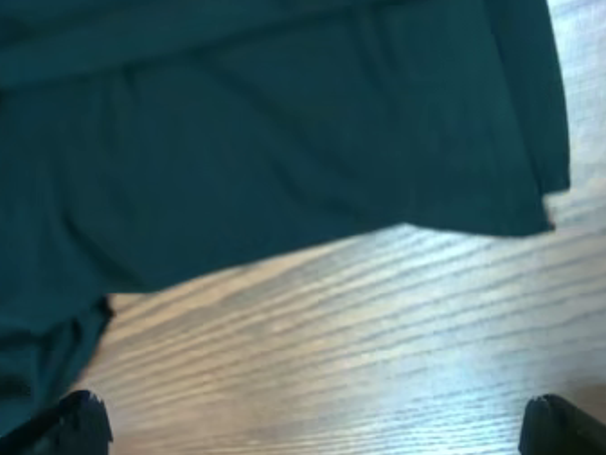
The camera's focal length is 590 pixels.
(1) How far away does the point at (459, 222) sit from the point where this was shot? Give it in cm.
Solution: 32.4 cm
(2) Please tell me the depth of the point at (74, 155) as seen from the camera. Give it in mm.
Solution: 419 mm
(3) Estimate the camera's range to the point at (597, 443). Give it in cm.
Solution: 7.3 cm
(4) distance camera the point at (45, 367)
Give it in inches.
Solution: 17.2 in
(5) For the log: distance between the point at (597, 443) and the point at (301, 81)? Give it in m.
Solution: 0.303 m
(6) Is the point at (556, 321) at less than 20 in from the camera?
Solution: Yes
